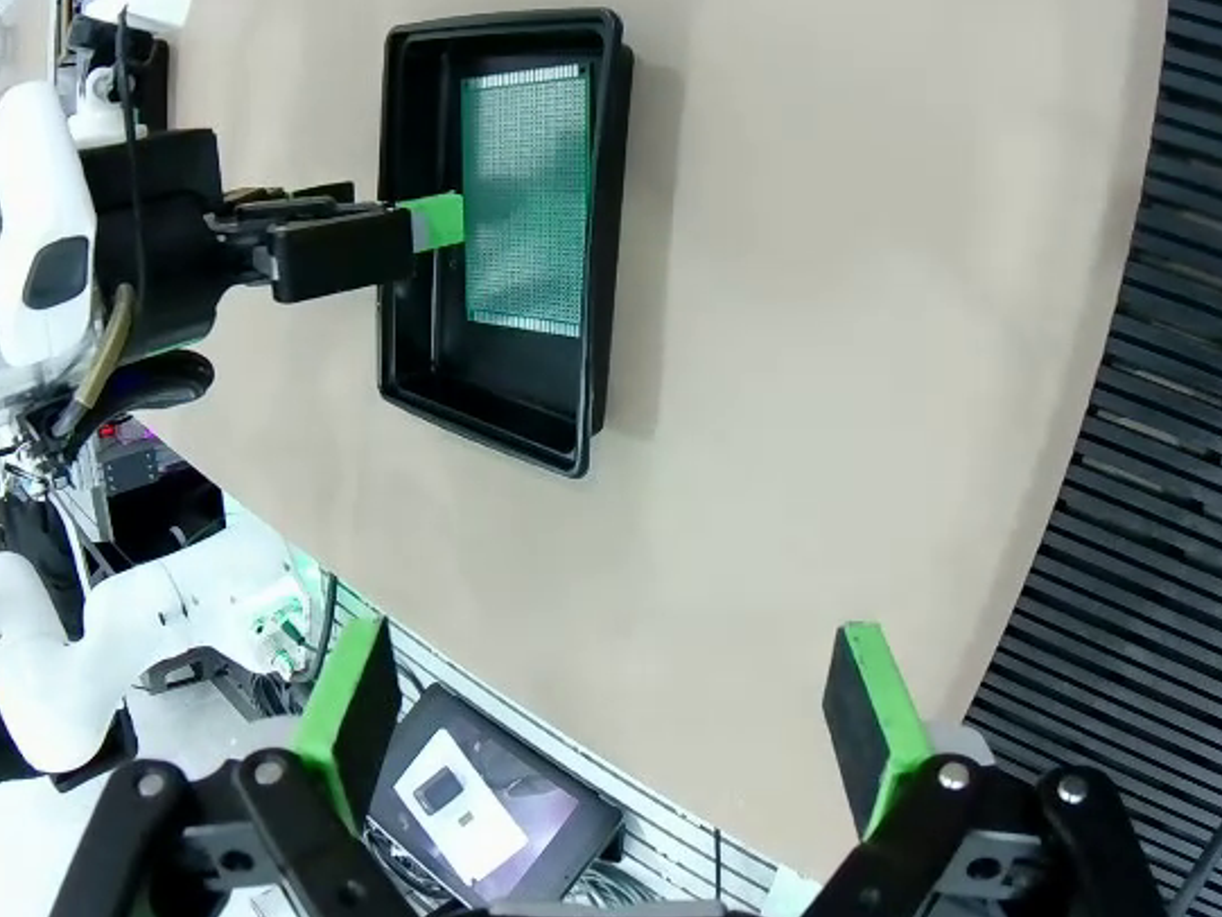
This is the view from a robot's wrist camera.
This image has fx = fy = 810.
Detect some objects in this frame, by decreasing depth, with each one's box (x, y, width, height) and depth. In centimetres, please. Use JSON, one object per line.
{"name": "black tablet device", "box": [370, 687, 251, 219], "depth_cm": 66.3}
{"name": "black plastic tray", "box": [377, 9, 255, 468], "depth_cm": 38.0}

